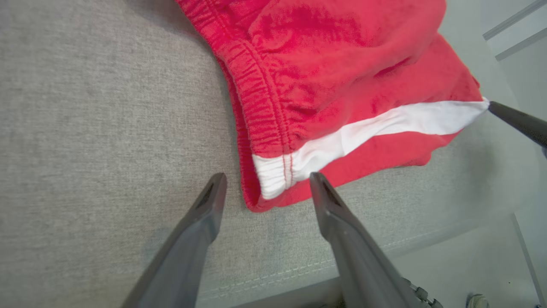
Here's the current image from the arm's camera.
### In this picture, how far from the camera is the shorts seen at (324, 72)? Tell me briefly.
The shorts seen at (324, 72) sits about 0.110 m away.

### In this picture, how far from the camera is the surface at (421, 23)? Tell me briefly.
The surface at (421, 23) sits about 0.140 m away.

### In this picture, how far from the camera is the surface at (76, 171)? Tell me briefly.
The surface at (76, 171) sits about 0.099 m away.

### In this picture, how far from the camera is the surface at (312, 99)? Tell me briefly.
The surface at (312, 99) sits about 0.107 m away.

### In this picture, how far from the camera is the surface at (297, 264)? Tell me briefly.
The surface at (297, 264) sits about 0.141 m away.

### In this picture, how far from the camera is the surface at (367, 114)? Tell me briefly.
The surface at (367, 114) sits about 0.157 m away.

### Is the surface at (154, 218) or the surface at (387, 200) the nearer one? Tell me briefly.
The surface at (154, 218) is nearer.

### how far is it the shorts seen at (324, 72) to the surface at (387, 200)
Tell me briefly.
0.134 m or so.

